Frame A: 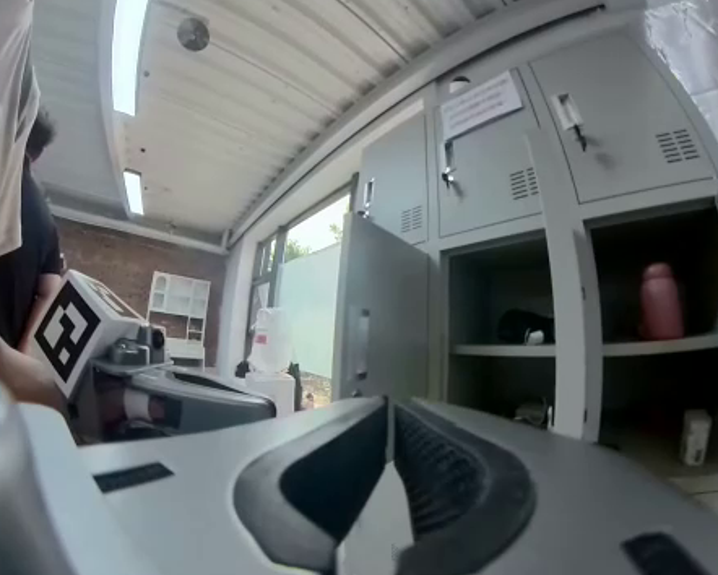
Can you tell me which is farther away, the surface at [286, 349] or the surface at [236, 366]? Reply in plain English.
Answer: Looks like the surface at [236, 366].
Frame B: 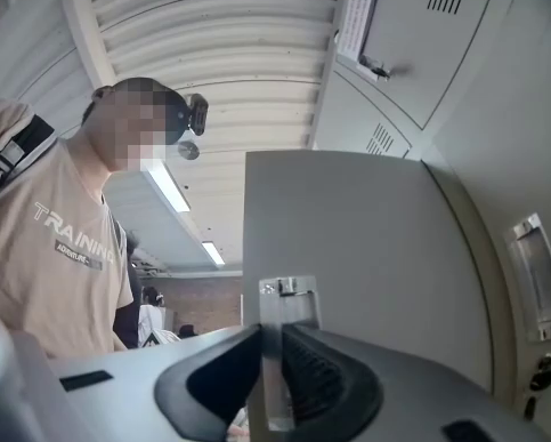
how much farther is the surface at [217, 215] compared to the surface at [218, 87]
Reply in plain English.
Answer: Estimated 1.59 metres.
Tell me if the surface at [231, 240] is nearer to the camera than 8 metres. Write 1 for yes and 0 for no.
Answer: 1
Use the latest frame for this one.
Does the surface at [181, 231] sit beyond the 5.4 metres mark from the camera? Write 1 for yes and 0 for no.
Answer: 0
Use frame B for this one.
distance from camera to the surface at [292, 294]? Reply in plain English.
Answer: I'd estimate 0.11 metres.
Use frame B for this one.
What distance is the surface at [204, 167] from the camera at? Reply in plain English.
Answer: The depth is 2.02 metres.
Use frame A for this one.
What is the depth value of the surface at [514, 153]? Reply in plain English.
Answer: Its depth is about 0.40 metres.
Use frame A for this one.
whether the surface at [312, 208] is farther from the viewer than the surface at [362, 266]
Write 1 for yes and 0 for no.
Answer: 1
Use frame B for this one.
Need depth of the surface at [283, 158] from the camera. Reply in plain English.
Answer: Approximately 0.16 metres.
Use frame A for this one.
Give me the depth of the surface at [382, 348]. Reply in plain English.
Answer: 0.40 metres or so.
